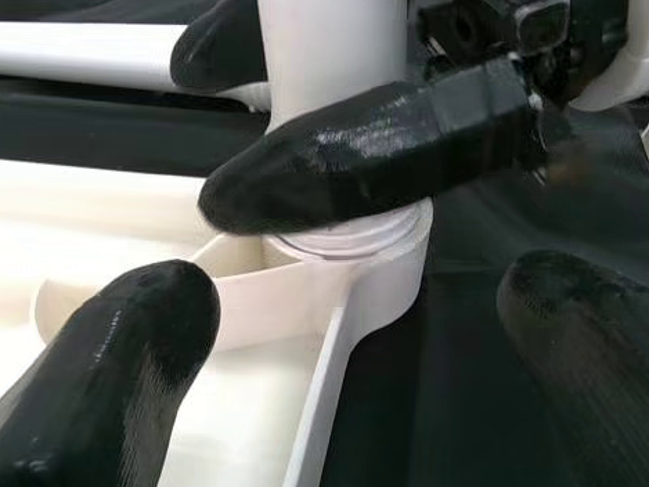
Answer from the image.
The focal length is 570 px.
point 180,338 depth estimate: 8 cm.
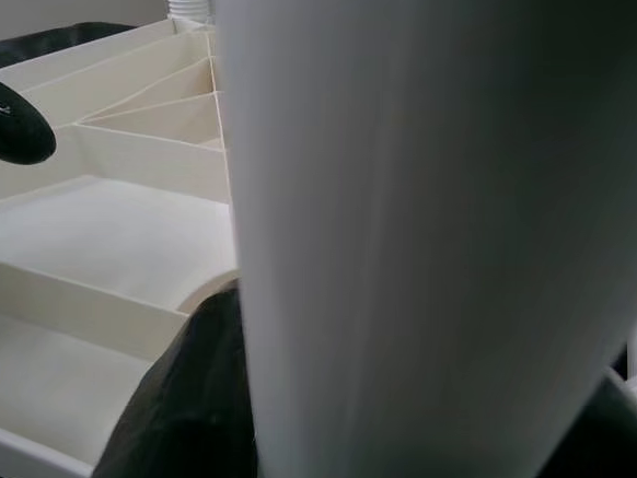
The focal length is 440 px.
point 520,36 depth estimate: 4 cm.
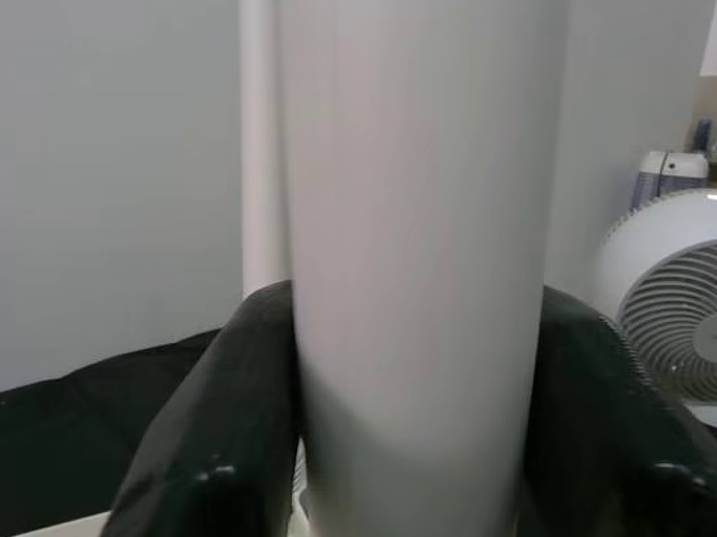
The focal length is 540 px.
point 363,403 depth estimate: 7 cm.
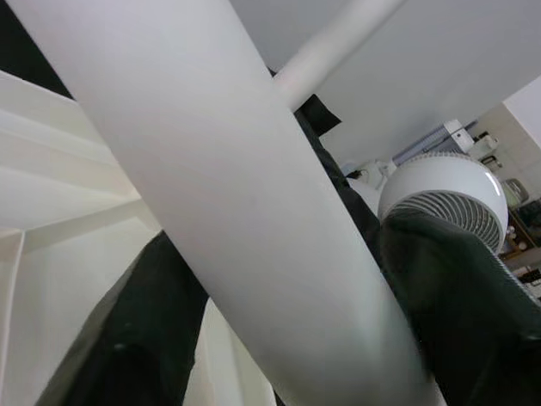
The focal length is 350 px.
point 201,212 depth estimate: 6 cm.
